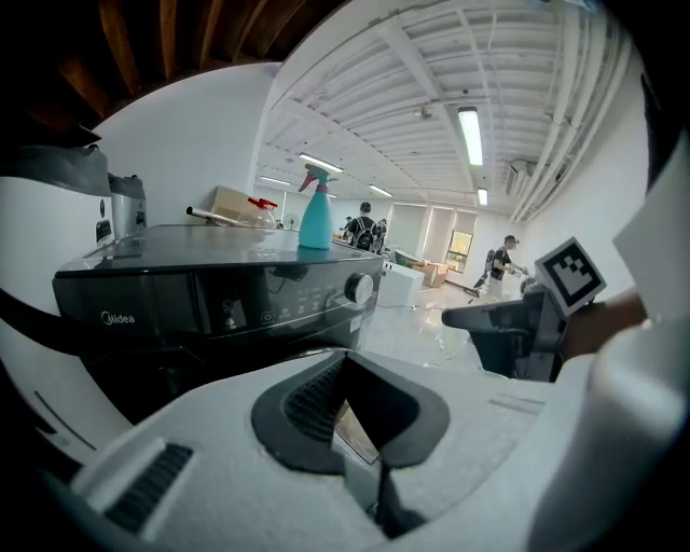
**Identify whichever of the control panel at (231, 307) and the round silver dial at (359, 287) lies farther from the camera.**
The round silver dial.

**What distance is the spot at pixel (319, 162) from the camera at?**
About 337.1 centimetres from the camera.

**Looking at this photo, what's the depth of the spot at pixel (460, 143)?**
The camera is 169.4 centimetres from the spot at pixel (460, 143).

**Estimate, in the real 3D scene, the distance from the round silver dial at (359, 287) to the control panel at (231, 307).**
22.5 centimetres or so.

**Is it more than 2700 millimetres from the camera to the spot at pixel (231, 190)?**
no

